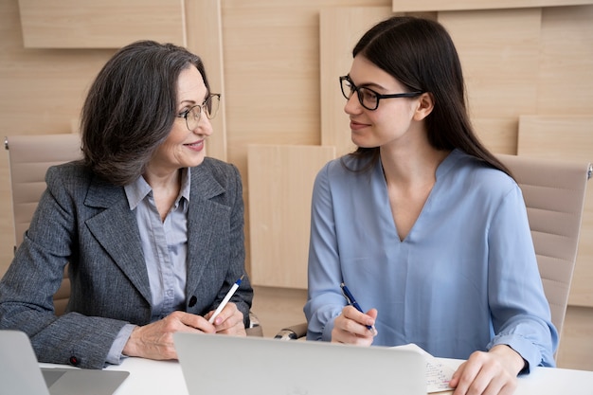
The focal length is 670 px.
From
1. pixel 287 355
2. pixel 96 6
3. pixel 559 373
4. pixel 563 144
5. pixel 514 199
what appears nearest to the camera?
pixel 287 355

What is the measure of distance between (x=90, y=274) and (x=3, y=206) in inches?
81.3

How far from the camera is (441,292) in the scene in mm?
1731

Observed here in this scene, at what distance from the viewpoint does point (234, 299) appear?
1.93 meters

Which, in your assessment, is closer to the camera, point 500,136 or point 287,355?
point 287,355

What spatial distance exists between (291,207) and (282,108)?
18.7 inches

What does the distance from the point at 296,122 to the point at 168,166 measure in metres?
1.40

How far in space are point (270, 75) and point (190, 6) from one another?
0.50m

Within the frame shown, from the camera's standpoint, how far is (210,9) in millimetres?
3131

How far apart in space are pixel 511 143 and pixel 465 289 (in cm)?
127

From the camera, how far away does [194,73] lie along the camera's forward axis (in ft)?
5.95

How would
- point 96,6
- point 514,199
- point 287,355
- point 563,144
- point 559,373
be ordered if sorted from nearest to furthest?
point 287,355 → point 559,373 → point 514,199 → point 563,144 → point 96,6

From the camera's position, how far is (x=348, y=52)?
9.64ft

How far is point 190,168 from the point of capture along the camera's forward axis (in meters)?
1.95

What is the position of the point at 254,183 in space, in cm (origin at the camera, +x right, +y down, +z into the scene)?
(-20, -7, 320)

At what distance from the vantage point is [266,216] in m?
3.21

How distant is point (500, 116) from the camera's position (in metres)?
2.80

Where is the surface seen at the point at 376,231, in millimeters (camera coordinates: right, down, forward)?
(217, 92, 1805)

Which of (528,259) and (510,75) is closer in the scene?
(528,259)

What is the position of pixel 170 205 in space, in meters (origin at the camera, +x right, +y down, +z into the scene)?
(-0.35, 0.02, 1.88)

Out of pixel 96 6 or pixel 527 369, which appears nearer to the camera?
pixel 527 369

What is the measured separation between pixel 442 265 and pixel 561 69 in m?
1.41

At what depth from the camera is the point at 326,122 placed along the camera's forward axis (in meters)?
3.05
